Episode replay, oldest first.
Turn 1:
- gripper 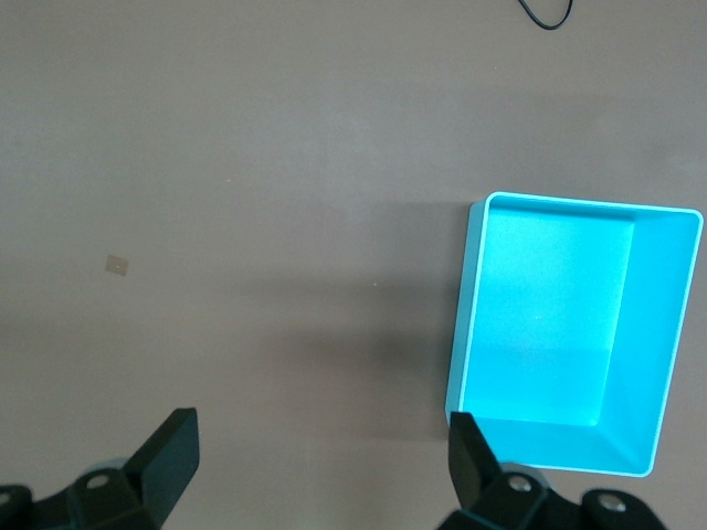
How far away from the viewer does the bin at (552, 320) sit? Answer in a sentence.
In this image, the depth of the bin at (552, 320) is roughly 23.0 inches.
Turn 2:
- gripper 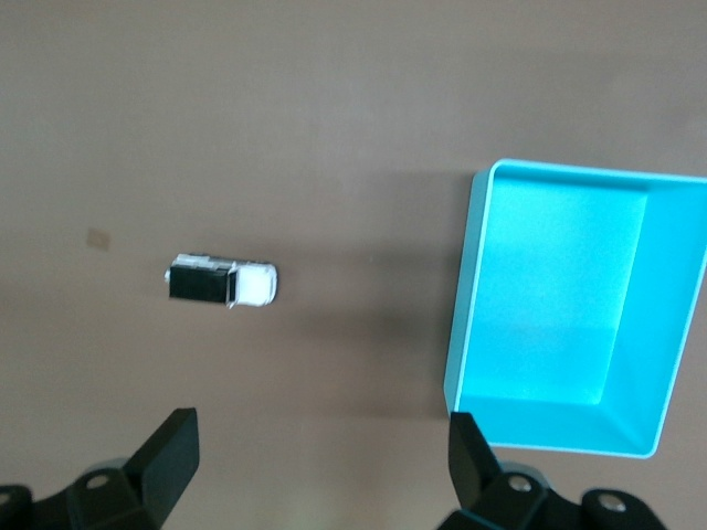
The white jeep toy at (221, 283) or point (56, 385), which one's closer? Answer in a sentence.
Of the two, point (56, 385) and the white jeep toy at (221, 283), the one nearest the camera is the white jeep toy at (221, 283).
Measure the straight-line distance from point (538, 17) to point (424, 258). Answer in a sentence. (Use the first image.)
The segment joining point (538, 17) and point (424, 258) has a length of 13.3 inches.
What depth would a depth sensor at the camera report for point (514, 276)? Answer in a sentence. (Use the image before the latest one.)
In camera coordinates, point (514, 276) has a depth of 22.7 inches.
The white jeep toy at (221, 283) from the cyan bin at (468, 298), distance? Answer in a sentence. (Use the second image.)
Measured in 3D, the distance from the white jeep toy at (221, 283) to the cyan bin at (468, 298) is 10.8 inches.
